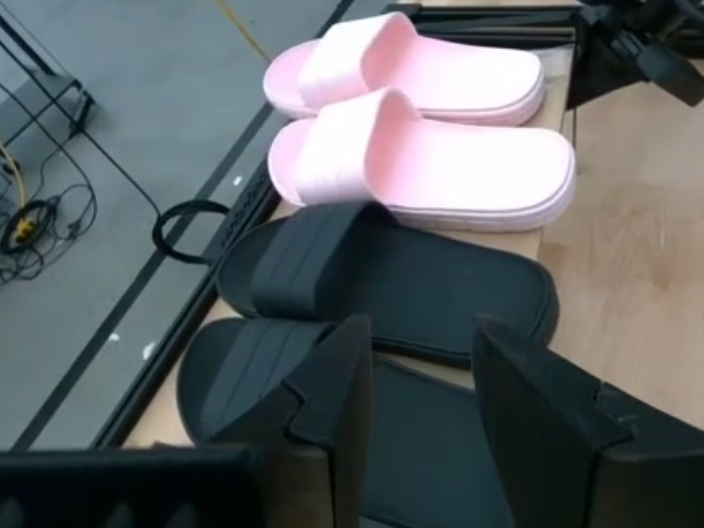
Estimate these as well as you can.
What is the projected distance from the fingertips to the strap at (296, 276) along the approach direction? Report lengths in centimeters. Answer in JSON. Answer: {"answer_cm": 20.0}
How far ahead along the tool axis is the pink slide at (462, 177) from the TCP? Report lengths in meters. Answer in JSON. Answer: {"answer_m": 0.274}
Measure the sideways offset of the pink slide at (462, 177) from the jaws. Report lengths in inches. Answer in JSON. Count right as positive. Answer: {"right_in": 2.1}
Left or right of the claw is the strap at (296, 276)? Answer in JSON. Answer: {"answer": "left"}
